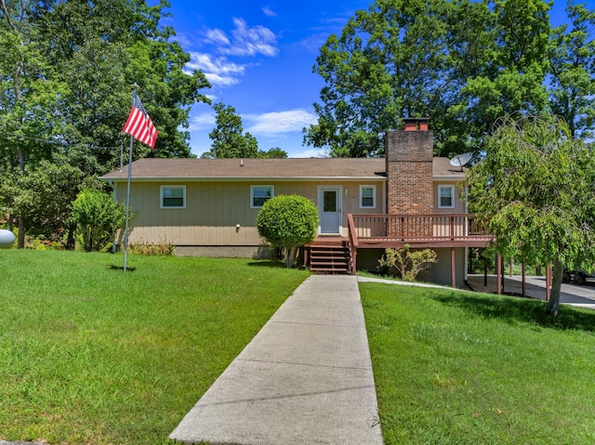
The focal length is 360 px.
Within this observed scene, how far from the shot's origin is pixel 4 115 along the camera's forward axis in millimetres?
15328

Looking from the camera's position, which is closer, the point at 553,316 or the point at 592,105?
the point at 553,316

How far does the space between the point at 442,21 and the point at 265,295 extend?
2418 centimetres

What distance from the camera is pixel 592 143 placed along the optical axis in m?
6.33

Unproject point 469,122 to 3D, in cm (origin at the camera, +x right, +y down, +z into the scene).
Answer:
(1040, -609, 2192)

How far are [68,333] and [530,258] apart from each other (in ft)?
22.7

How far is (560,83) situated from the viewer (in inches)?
811

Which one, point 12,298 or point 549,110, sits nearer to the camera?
point 12,298

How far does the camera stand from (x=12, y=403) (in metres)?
2.57

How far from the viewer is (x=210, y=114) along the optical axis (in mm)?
33000

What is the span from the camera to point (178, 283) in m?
7.15

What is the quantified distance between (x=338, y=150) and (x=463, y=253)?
1181 cm

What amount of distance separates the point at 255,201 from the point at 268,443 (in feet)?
37.9

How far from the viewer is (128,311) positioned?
5066mm

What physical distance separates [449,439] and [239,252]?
11.4 meters

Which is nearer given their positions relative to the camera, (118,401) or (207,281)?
(118,401)

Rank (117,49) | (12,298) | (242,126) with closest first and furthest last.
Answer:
(12,298) < (117,49) < (242,126)

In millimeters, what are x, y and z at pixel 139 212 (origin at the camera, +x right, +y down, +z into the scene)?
(-5791, -376, 13289)

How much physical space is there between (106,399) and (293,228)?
775 cm

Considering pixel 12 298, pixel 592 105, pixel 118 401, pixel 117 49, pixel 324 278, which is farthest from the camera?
pixel 592 105

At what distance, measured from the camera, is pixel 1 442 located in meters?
2.17

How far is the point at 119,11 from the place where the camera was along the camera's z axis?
19.9m

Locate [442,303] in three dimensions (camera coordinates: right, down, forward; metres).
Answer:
(2.82, 1.58, 7.06)
